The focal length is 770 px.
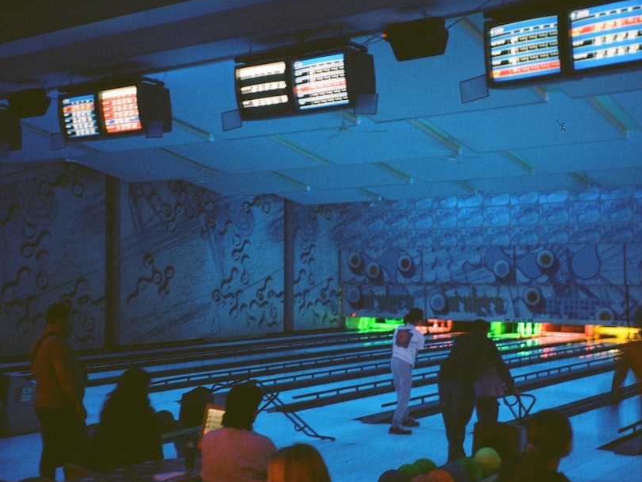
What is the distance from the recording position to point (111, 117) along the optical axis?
580cm

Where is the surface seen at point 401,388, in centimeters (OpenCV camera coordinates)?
(73, 134, 696)

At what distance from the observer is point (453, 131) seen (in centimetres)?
1079

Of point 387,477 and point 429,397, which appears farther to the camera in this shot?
point 429,397

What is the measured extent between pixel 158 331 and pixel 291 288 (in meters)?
4.35

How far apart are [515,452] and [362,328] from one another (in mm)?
15986

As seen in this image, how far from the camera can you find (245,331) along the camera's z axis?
17.4m

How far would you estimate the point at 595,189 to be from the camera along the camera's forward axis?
1638 cm

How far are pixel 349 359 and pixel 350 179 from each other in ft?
12.6

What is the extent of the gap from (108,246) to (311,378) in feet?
19.0

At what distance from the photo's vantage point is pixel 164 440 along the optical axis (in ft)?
17.8

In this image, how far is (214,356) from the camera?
13004mm

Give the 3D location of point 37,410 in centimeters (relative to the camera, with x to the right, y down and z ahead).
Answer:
(-169, 101, 465)

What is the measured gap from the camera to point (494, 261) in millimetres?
17970

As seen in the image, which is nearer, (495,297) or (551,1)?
(551,1)

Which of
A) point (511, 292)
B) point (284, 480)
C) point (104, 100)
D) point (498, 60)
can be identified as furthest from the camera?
point (511, 292)

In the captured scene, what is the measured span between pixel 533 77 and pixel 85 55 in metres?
3.55

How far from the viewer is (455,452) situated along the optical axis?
18.1 feet

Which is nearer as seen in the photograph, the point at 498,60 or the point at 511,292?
the point at 498,60

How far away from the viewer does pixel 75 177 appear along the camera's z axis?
13.9 meters

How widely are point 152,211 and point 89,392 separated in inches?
257

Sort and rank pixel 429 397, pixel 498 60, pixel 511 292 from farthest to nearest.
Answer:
pixel 511 292 > pixel 429 397 > pixel 498 60

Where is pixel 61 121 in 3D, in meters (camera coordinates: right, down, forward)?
(-2.01, -0.93, 6.06)
